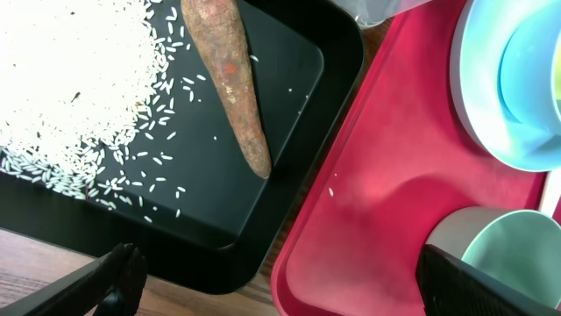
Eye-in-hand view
What distance separates the light blue plate @ column 521, row 145 from the camera (inches)?
=> 9.7
The light blue plate @ column 521, row 145 right of the gripper? Yes or no?
=> yes
